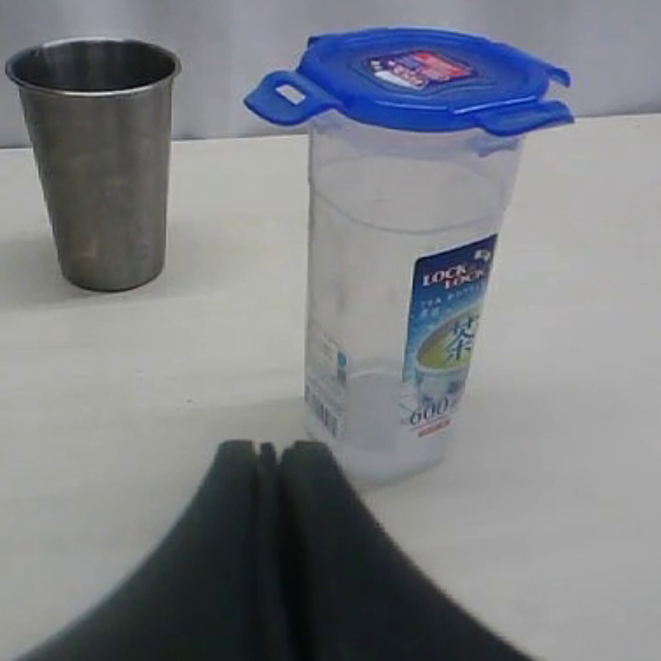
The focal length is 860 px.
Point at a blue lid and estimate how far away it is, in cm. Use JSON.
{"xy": [404, 79], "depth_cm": 28.1}
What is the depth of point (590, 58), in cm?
72.0
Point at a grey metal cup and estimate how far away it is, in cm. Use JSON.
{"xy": [102, 140], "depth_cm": 43.0}
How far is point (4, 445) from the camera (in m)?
0.39
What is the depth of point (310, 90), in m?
0.28
